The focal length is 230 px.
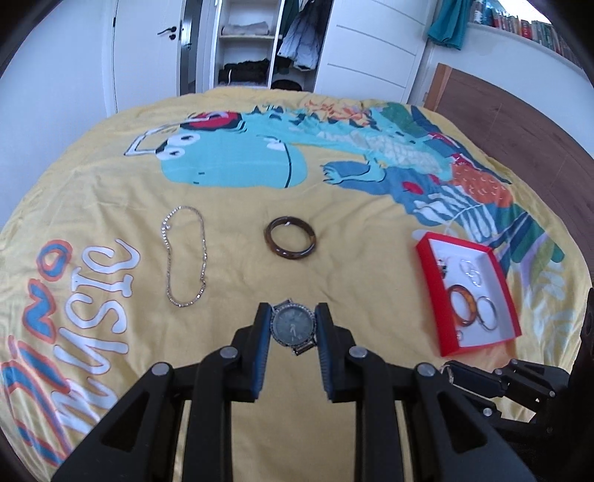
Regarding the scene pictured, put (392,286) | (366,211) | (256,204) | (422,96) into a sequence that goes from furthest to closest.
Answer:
(422,96)
(366,211)
(256,204)
(392,286)

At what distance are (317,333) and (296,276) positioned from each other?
0.634 feet

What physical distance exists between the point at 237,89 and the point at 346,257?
94.9 centimetres

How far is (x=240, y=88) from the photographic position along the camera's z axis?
2.746 feet

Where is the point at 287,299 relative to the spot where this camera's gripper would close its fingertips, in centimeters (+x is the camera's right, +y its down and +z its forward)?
(-0.7, 2.2, 12.7)

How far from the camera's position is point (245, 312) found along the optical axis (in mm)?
251

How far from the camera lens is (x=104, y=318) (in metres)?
0.195

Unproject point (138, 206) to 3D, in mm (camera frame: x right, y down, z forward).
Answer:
(-266, -75, 320)

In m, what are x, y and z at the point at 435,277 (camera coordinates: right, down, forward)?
(0.214, 0.041, 0.296)

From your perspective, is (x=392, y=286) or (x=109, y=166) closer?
(x=392, y=286)

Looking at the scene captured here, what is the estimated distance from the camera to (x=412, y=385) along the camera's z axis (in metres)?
0.061

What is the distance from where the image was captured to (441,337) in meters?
0.254

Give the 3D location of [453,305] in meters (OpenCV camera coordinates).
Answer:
(0.256, 0.089, 0.295)

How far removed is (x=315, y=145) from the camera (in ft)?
1.782

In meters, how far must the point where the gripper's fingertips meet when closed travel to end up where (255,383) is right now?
0.064

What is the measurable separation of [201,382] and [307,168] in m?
0.462

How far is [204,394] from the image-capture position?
0.056 m

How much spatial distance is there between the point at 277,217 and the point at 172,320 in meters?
0.213

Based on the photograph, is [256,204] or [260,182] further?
[260,182]

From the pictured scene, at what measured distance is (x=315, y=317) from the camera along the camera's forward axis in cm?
10.8

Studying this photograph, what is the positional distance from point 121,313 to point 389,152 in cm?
73.9

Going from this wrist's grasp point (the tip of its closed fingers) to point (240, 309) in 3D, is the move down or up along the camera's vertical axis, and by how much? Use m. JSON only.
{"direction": "down", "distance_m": 0.033}

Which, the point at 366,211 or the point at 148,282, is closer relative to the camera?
the point at 148,282

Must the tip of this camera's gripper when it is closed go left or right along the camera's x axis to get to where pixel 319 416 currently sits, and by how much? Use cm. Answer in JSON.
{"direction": "right", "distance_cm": 2.6}

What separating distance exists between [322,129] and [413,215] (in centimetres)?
40.5

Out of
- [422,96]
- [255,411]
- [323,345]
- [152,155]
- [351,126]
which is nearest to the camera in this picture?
[323,345]

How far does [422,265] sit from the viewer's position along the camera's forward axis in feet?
1.091
